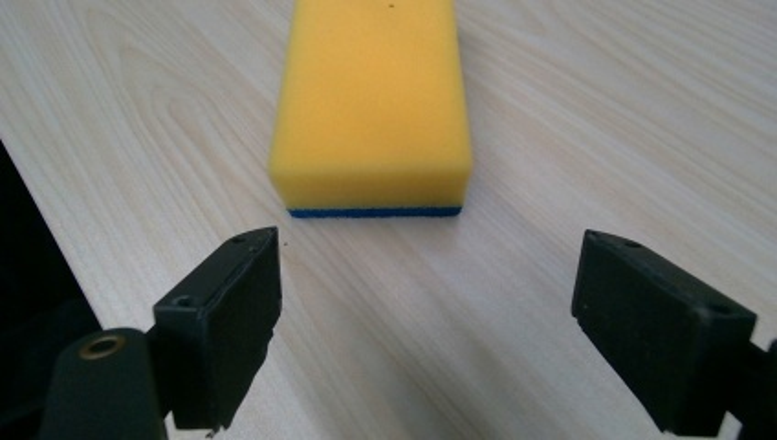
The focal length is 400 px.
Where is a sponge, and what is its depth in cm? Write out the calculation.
Location: (372, 101)
Endpoints: (277, 109), (466, 109)
Size in pixels = 466 − 277 = 189 px
Real size ≈ 6.9 cm
Distance from the camera = focal length × real size / size in pixels = 400 × 6.9 / 189 = 14.6 cm
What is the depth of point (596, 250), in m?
0.086
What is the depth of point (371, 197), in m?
0.147
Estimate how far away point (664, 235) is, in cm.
15.3
